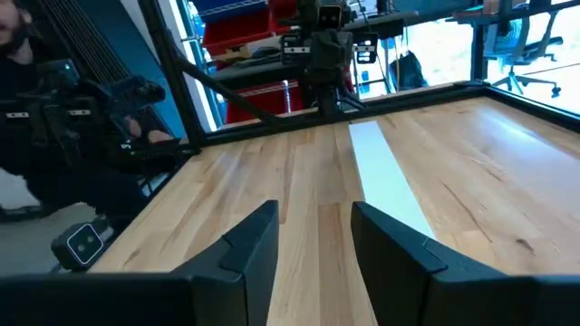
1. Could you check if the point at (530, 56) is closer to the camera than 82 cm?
No
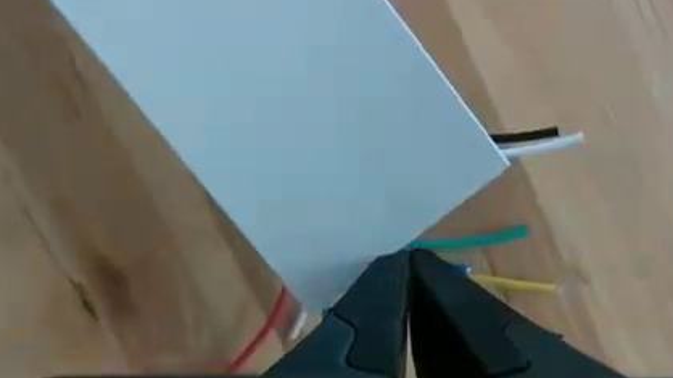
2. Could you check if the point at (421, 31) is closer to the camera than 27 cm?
Yes
